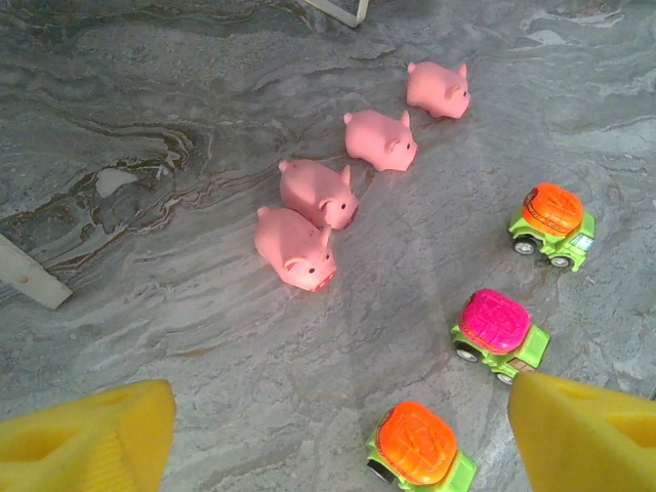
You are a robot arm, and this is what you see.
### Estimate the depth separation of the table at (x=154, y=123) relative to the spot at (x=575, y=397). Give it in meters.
Roughly 0.176 m farther from the camera.

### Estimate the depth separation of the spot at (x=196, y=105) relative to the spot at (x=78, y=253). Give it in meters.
Roughly 0.054 m farther from the camera.

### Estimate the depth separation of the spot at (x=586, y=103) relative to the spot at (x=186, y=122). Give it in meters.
Roughly 0.061 m farther from the camera.

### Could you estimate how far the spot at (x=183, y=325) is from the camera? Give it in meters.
0.200 m or so.

